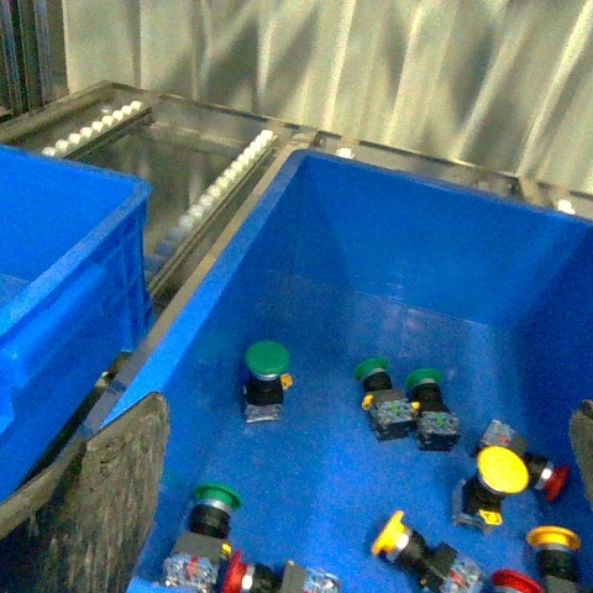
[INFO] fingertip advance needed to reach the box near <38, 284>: 21.1 cm
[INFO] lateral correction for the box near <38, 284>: left
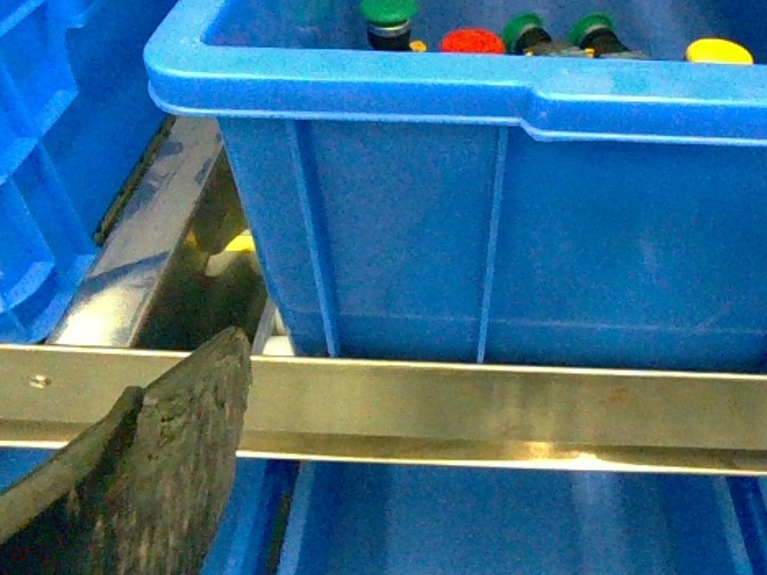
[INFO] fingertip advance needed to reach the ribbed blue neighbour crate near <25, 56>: 20.5 cm
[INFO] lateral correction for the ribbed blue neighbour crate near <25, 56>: left
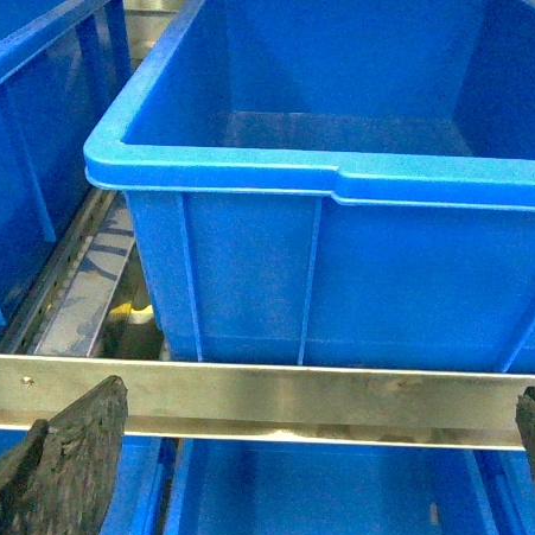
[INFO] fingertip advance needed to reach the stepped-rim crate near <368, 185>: 11.5 cm
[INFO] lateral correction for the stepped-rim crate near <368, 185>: right
